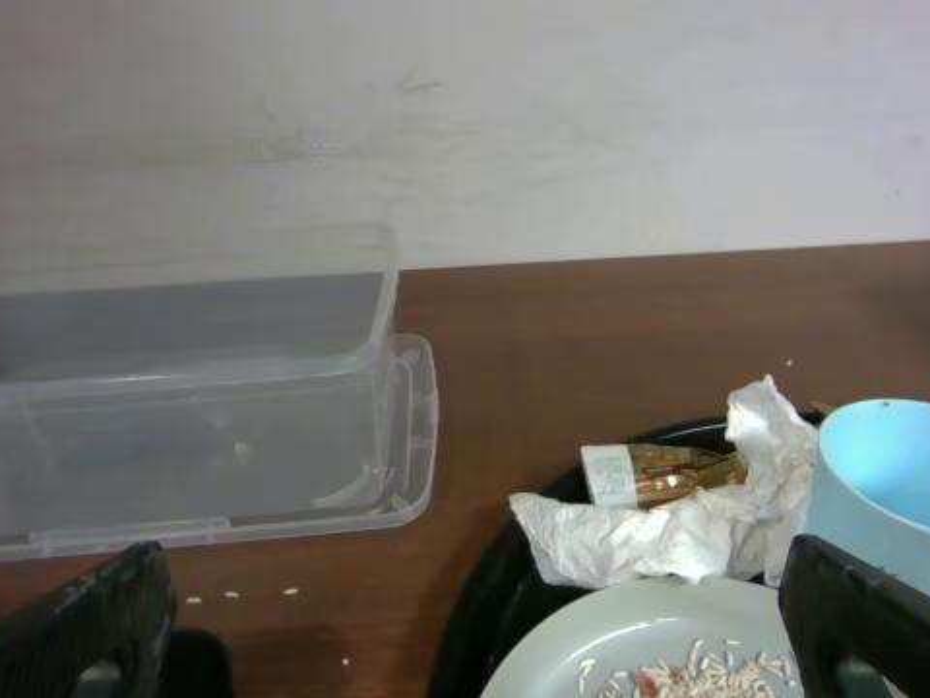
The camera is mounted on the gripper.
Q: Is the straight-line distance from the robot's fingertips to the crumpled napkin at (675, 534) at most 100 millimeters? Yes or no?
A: No.
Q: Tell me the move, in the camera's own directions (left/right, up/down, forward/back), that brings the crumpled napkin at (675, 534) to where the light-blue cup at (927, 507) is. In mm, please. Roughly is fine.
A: 103 millimeters right, 13 millimeters up, 8 millimeters back.
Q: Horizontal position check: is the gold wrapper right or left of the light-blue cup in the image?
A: Left.
